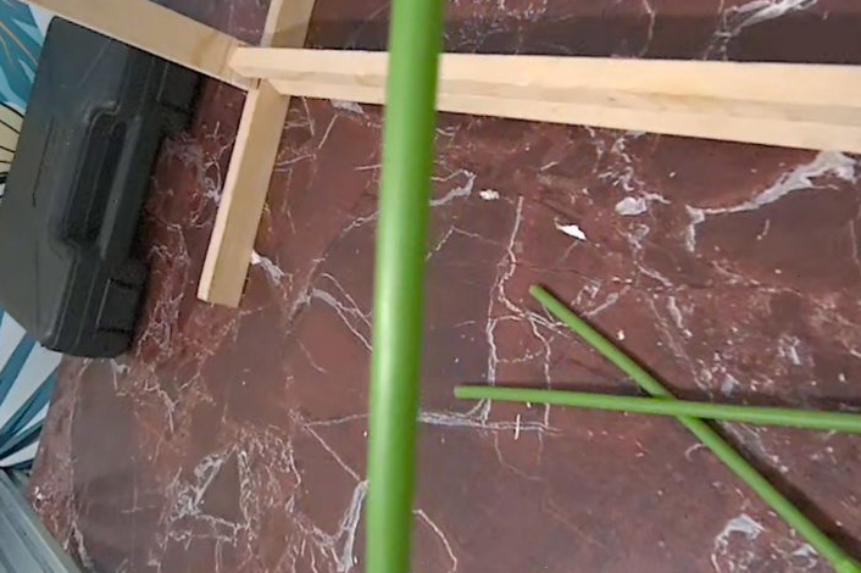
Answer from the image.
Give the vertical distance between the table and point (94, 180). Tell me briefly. Its height is 0.047 metres.
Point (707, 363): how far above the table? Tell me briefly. Its height is 0.000 metres.
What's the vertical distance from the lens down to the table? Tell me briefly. The camera is at 0.287 metres.
